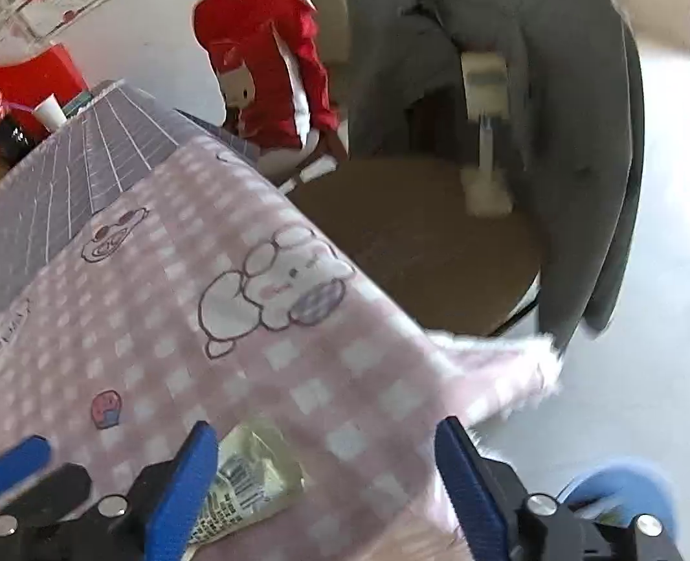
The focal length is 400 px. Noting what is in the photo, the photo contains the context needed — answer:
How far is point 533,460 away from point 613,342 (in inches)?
14.21

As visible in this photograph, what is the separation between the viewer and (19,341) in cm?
24.1

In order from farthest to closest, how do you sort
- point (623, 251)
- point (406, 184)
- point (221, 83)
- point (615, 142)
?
1. point (221, 83)
2. point (406, 184)
3. point (623, 251)
4. point (615, 142)

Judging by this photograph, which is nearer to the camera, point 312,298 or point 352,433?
point 352,433

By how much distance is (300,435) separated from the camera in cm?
13.9

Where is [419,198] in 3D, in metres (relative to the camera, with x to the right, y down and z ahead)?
(0.125, -0.139, 0.657)

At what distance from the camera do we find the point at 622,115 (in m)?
0.327

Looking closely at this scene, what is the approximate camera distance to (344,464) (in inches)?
5.04

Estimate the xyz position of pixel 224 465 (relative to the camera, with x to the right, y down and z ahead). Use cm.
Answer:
(-4.7, 7.2, 13.9)

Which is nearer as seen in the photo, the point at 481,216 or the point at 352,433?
the point at 352,433

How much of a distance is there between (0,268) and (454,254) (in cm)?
61.4

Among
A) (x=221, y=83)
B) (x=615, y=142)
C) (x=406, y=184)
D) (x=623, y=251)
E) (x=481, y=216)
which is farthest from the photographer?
(x=221, y=83)

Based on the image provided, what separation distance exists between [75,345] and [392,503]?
0.215 meters

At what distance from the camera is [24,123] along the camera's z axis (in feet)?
2.369

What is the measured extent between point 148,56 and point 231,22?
430mm

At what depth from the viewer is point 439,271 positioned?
0.552 metres

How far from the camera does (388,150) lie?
2.606 feet

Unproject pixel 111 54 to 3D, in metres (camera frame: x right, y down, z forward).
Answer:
(-0.737, -0.765, 0.984)

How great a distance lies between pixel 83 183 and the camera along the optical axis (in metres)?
0.386

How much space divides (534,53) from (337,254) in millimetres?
404

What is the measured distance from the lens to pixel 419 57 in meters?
0.578

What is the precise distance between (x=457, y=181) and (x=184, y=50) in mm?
1076

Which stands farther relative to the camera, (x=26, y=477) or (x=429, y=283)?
(x=429, y=283)
